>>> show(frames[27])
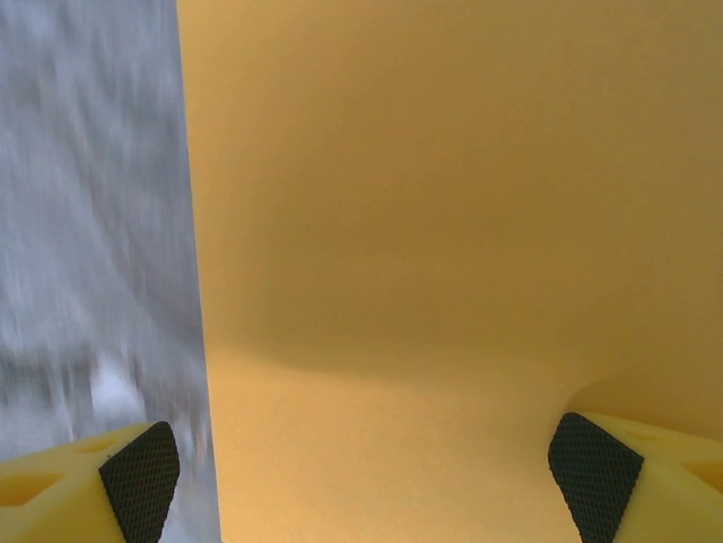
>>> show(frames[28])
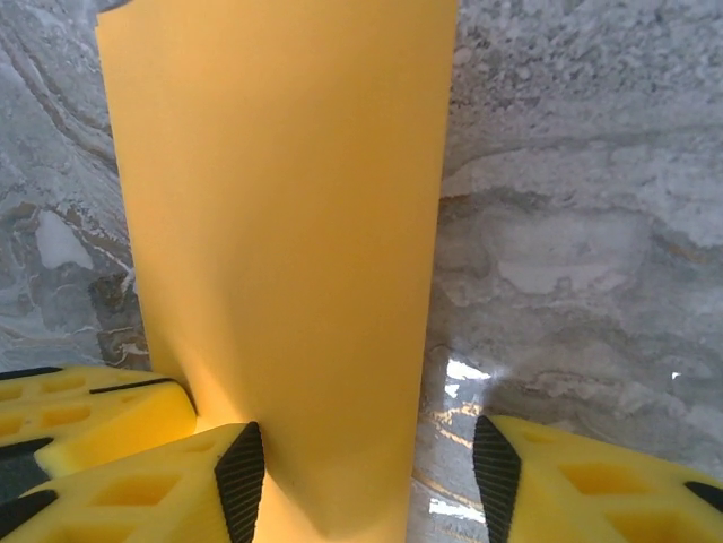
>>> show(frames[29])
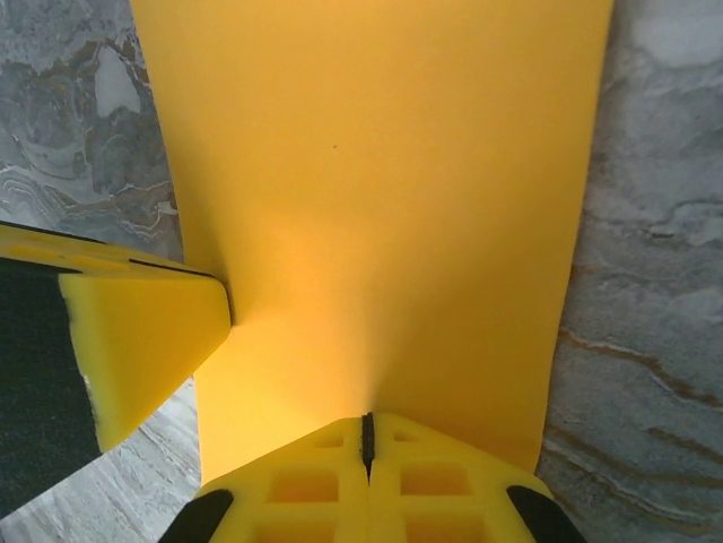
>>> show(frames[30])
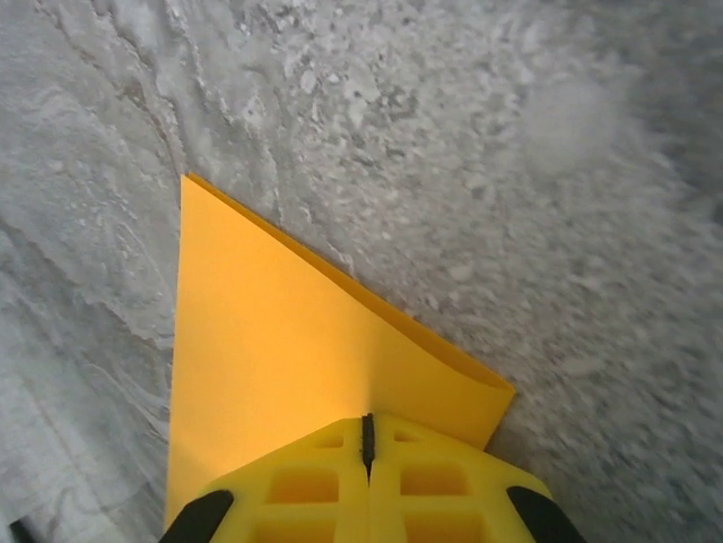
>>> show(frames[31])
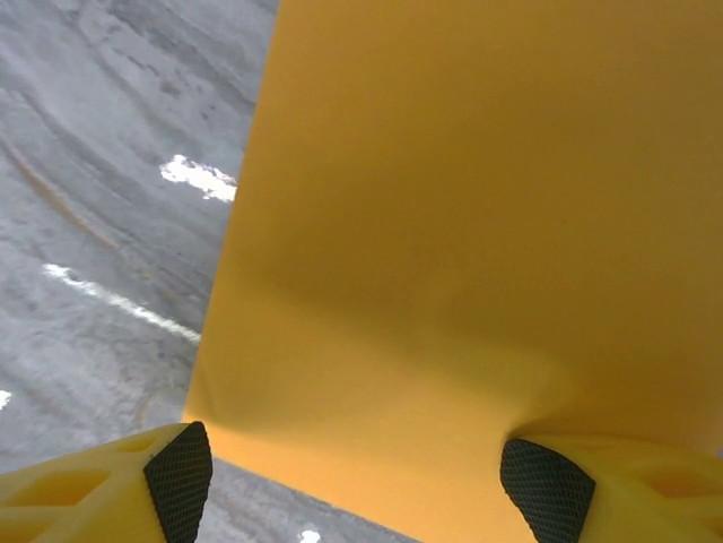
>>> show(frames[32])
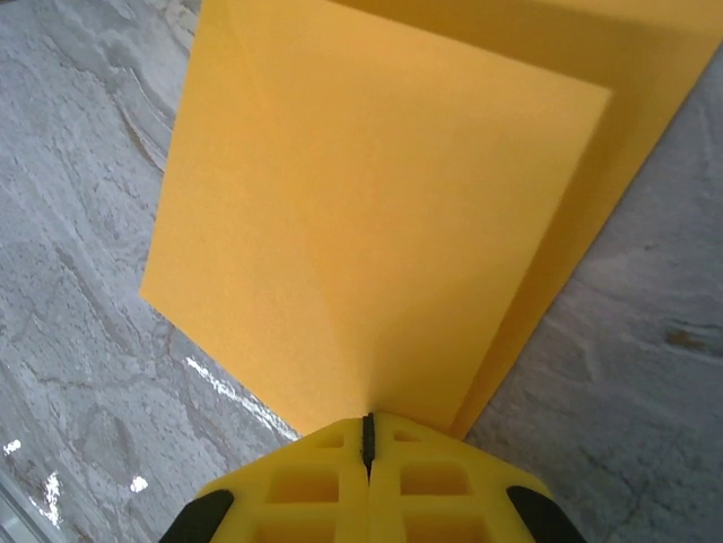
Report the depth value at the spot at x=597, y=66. 62 millimetres
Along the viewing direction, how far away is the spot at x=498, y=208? 73 millimetres
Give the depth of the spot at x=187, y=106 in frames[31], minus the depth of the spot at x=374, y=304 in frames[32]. -22 millimetres
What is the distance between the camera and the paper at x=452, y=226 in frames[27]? 92 millimetres
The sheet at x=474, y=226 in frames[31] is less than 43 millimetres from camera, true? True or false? False
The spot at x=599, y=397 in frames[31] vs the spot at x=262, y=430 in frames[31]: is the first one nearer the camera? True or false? True
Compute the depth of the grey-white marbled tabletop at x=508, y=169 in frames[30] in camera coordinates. 65 millimetres
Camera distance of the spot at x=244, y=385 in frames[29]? 115 millimetres
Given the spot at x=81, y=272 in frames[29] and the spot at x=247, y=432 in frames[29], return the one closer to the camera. The spot at x=81, y=272 in frames[29]
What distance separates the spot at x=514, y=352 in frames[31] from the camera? 77 millimetres
